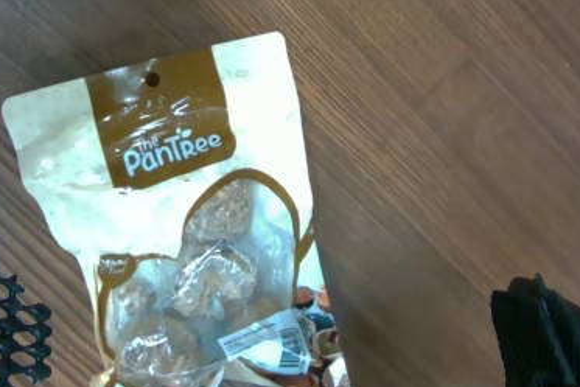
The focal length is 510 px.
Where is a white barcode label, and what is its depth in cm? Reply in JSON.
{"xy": [268, 344], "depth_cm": 27.1}
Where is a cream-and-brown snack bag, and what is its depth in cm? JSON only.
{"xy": [160, 142], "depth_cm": 26.3}
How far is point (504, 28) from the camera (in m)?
0.326
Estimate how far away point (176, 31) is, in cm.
28.5
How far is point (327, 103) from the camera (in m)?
0.306
